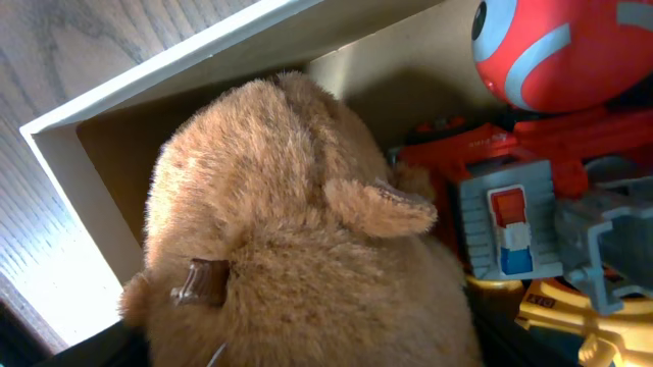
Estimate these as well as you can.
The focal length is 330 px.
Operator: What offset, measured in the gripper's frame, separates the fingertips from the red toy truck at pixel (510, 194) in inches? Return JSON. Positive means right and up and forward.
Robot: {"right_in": 2.2, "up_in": 1.0, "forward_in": 0.7}
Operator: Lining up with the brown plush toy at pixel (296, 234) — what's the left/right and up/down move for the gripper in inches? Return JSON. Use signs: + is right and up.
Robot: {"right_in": -0.2, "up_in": 1.3}
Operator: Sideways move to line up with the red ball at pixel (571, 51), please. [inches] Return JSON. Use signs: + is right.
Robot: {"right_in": 2.9}
